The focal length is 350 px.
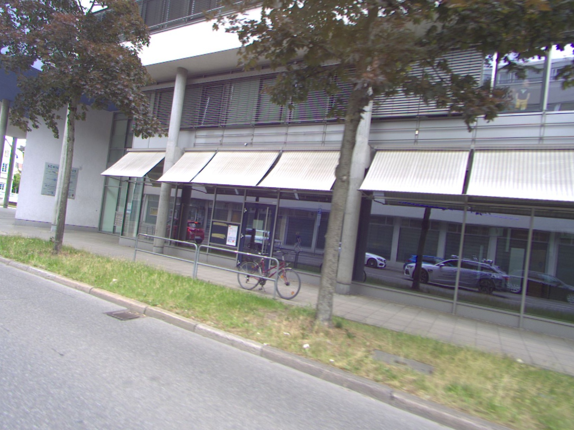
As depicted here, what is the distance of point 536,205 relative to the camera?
8.54 metres

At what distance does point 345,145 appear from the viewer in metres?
5.64

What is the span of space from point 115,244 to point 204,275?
23.5ft

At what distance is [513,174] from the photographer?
8.12m

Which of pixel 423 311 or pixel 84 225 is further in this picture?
pixel 84 225

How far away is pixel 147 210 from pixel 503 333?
14.2m

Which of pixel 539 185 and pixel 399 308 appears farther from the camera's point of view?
pixel 399 308

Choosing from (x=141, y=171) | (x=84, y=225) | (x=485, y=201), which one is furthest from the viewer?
(x=84, y=225)

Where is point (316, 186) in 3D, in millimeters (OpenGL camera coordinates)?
(780, 735, -9749)

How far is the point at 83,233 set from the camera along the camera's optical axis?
747 inches

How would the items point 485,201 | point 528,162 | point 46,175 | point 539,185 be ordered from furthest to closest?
point 46,175 > point 485,201 > point 528,162 > point 539,185

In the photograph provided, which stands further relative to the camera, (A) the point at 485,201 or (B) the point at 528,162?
(A) the point at 485,201

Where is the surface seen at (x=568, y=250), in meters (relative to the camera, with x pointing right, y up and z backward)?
(11.76, -1.44, -15.53)

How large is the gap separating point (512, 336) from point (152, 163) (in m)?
12.5

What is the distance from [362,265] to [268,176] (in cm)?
457

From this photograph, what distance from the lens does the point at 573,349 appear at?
7107mm

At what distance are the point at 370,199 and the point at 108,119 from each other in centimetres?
1729

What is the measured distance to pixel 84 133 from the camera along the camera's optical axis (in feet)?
65.3

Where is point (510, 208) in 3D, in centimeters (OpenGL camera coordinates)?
(550, 16, -909)

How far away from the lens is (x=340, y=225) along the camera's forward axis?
5.63m

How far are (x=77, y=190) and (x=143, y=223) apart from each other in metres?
6.82

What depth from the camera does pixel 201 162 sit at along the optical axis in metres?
12.8

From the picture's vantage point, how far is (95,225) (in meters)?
20.4
